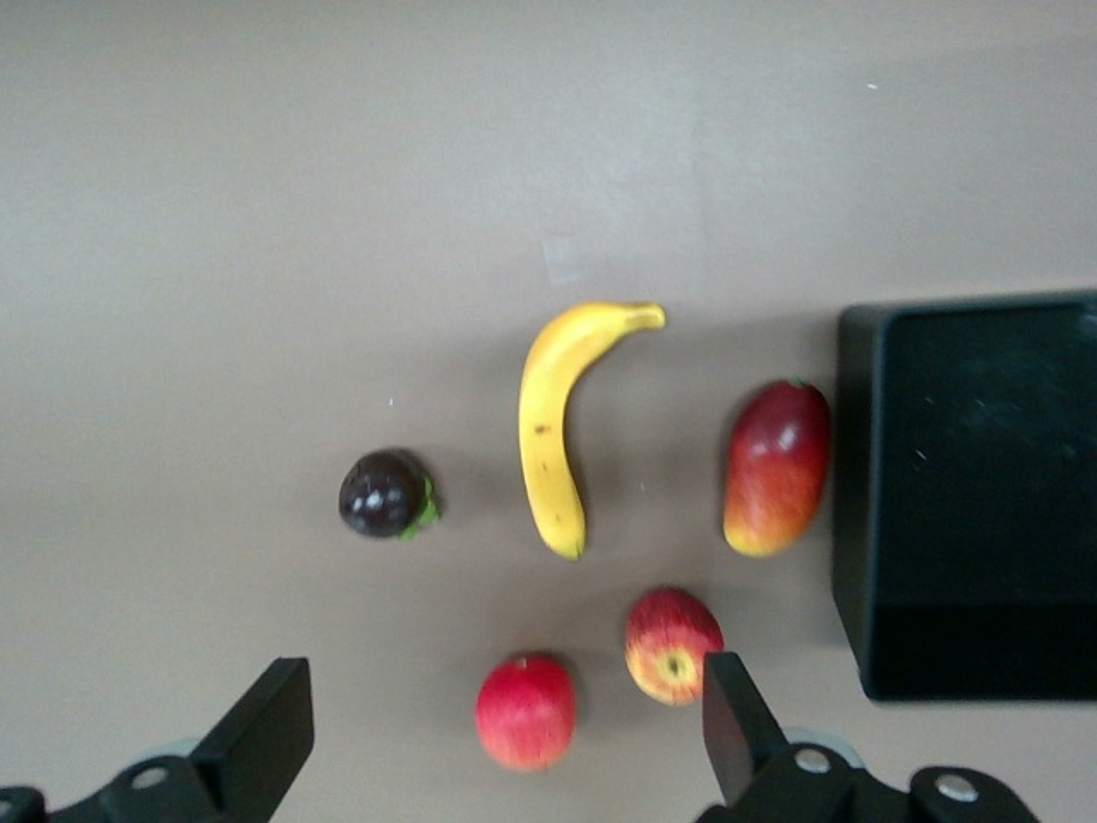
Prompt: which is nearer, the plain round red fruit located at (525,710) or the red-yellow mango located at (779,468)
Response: red-yellow mango

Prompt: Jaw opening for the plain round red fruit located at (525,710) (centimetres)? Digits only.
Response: 7.5

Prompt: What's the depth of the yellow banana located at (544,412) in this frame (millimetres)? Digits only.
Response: 438

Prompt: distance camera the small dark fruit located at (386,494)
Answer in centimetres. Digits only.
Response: 45.2

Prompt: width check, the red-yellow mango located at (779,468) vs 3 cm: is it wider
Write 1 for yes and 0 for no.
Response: 1

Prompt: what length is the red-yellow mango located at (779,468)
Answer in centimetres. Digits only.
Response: 11.4

